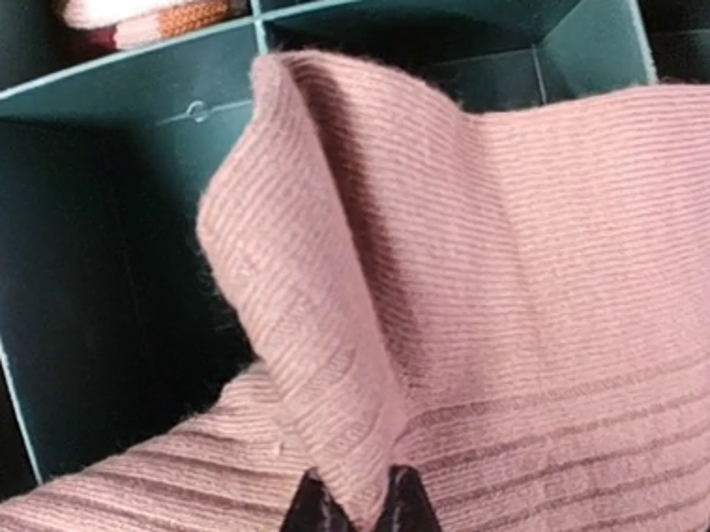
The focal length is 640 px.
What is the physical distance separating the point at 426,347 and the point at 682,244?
42 mm

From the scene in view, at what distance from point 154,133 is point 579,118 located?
4.42 inches

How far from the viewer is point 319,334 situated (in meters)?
0.07

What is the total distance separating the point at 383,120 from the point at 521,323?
0.117ft

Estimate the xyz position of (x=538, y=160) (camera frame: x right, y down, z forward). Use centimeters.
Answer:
(2.6, -1.5, 8.8)

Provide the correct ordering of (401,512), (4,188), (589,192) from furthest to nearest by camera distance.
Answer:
1. (4,188)
2. (589,192)
3. (401,512)

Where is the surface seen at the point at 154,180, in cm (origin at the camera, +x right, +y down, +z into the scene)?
(-5.2, -2.2, 16.1)

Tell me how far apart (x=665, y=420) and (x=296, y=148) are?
0.226 ft

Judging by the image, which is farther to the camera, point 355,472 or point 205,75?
point 205,75

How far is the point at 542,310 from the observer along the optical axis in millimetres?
91

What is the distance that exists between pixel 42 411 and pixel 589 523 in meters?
0.10

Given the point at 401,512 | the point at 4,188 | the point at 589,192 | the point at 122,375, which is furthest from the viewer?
the point at 122,375

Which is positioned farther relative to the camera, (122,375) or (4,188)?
(122,375)

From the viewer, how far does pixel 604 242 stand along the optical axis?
8.8 centimetres

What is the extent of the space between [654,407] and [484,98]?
0.303 ft

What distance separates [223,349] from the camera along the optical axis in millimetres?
166

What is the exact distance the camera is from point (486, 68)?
155 mm

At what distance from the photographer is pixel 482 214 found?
8.8 cm

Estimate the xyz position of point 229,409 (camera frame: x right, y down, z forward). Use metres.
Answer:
(-0.021, 0.024, 0.102)

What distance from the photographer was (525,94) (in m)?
0.15

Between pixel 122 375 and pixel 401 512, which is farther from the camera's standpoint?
pixel 122 375

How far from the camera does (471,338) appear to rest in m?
0.09

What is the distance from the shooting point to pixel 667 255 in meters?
0.09
